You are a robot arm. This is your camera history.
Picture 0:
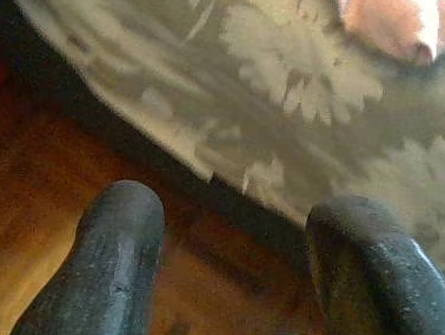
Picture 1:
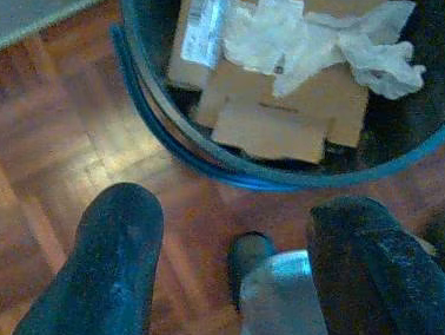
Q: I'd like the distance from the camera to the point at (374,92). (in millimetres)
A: 503
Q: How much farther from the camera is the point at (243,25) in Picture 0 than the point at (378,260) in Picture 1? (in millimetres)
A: 227
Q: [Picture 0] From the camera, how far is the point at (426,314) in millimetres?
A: 60
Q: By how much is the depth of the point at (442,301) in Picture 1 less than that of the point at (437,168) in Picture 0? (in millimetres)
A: 243
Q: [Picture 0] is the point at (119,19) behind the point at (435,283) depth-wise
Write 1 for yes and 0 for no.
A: 1
